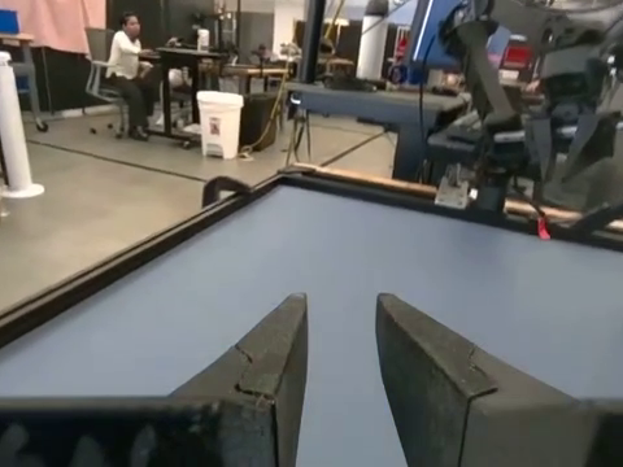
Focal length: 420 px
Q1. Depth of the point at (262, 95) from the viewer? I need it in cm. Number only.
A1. 403.9

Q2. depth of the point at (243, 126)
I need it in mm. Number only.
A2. 3944

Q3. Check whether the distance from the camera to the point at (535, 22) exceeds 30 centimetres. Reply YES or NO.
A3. YES

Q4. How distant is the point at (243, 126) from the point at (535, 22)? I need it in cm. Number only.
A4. 358.2

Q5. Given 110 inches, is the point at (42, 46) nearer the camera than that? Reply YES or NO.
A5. NO

